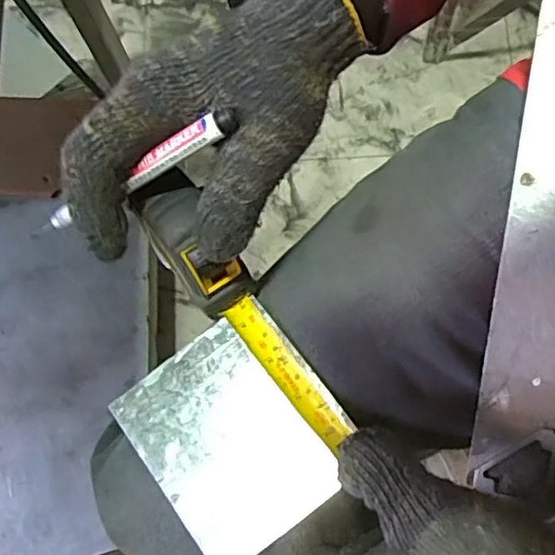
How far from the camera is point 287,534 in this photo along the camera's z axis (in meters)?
0.30

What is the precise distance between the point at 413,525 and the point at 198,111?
203 millimetres

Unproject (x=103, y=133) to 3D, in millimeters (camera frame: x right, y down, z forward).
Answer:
(-74, -61, 271)

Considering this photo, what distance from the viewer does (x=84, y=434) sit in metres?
0.68

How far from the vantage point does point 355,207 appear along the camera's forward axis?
35.7 centimetres

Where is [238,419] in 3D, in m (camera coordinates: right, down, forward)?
(-0.021, 0.076, 0.325)

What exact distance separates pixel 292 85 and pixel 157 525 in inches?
9.19

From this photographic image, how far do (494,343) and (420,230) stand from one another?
74 mm

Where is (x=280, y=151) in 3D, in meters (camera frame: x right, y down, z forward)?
(0.002, -0.055, 0.275)

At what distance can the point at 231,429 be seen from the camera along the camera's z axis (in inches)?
12.74

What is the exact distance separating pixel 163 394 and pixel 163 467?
3.9 cm

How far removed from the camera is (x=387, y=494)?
0.872 feet

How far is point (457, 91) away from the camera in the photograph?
3.172ft

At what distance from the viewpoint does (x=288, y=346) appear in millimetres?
330

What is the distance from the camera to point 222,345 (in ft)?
1.10

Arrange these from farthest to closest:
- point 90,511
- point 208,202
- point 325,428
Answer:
point 90,511, point 325,428, point 208,202

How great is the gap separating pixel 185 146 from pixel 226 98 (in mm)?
28

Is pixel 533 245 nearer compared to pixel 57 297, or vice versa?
pixel 533 245

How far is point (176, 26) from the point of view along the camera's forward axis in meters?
1.07

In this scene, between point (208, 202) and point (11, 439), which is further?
point (11, 439)

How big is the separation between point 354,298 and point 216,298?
0.242 ft

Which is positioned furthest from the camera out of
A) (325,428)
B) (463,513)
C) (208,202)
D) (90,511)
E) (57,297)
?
(57,297)

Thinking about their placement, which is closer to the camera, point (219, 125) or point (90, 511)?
point (219, 125)
